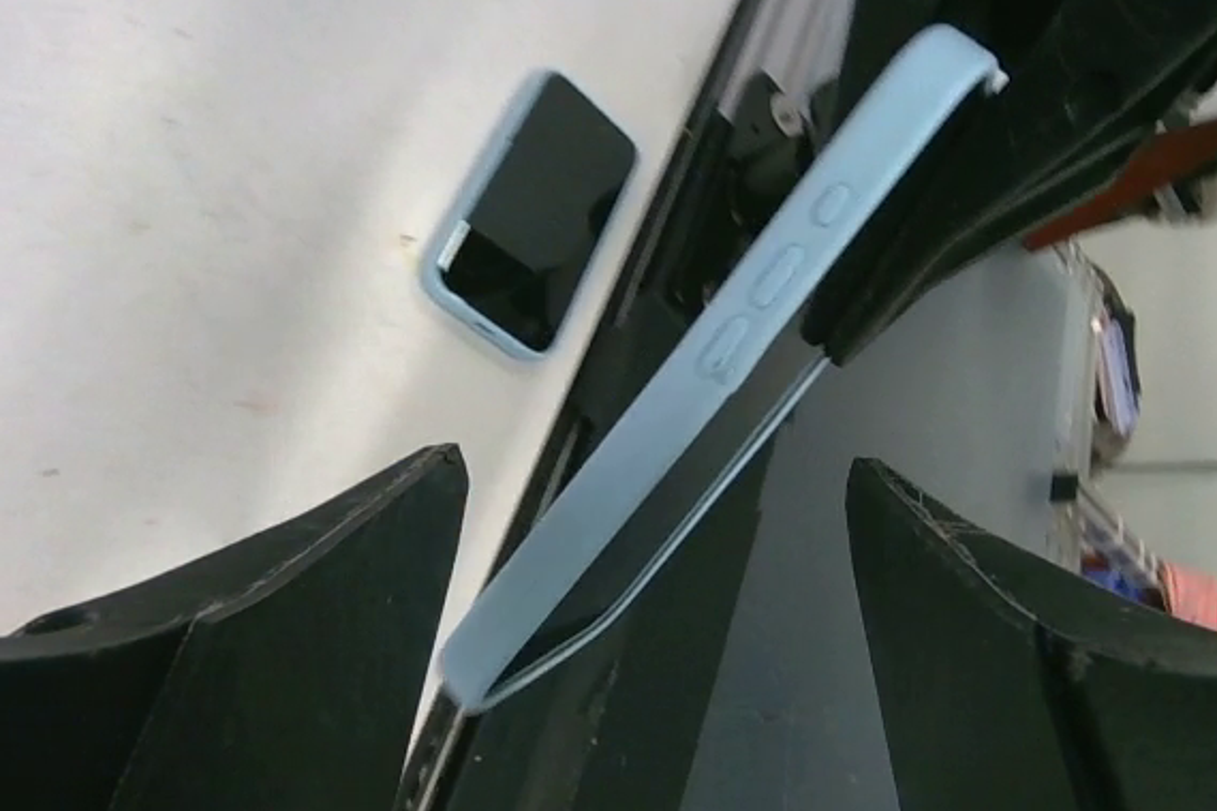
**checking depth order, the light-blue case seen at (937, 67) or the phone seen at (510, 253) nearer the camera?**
The light-blue case.

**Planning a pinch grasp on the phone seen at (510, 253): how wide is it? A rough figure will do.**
About 8 centimeters.

